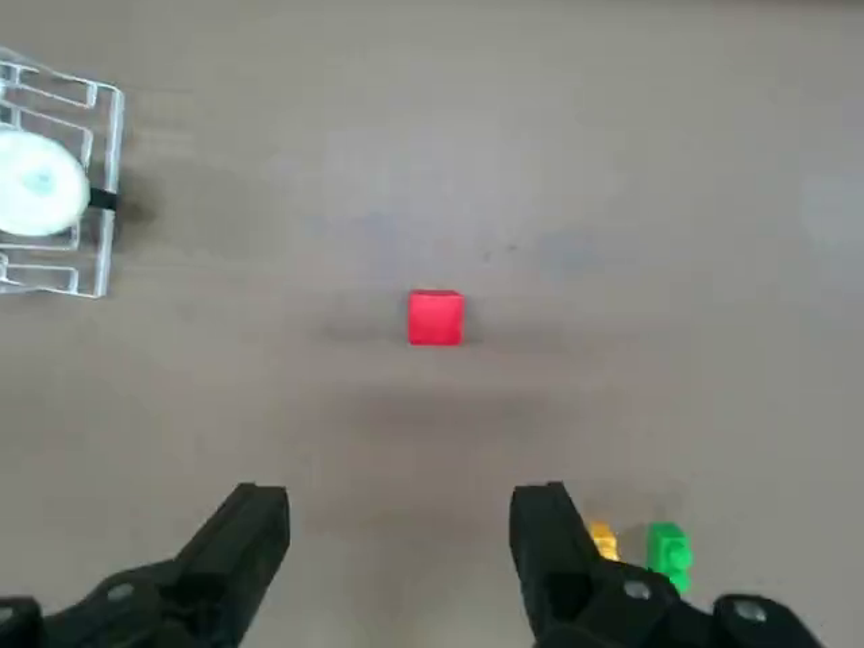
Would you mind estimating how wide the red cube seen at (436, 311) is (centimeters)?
5.1 cm

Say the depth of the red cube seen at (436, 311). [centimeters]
49.0 cm

